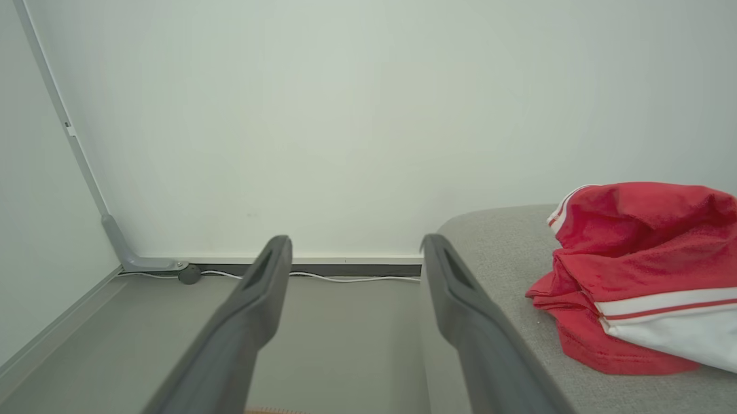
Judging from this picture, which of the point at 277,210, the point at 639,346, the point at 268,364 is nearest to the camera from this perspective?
the point at 639,346

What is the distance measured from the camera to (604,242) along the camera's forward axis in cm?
29.7

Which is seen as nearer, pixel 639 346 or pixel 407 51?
pixel 639 346

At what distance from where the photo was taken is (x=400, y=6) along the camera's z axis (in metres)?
0.658

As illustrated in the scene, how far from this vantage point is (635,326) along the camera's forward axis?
25.3 cm

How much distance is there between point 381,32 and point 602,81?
1.486 feet

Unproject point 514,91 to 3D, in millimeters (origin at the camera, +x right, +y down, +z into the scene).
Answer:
(301, -240, 718)

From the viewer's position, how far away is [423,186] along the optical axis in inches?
32.46

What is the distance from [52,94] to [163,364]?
687mm

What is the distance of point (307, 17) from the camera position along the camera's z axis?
67.5 centimetres

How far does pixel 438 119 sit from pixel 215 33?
1.685 ft

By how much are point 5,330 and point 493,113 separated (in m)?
1.132

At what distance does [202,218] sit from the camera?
898 mm

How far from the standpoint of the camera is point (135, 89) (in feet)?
2.461

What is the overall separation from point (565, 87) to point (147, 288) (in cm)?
118.5

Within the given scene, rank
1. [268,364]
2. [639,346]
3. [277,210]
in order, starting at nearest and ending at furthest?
[639,346] < [268,364] < [277,210]

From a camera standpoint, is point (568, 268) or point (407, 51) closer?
point (568, 268)

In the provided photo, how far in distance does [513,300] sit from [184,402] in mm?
360

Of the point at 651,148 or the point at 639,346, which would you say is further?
the point at 651,148

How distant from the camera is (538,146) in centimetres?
76.5

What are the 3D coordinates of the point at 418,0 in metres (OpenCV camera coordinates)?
(0.095, -0.394, 0.651)

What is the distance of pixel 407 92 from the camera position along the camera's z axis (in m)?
0.732

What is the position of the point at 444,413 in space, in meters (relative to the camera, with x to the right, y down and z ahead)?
(0.087, 0.237, 0.379)
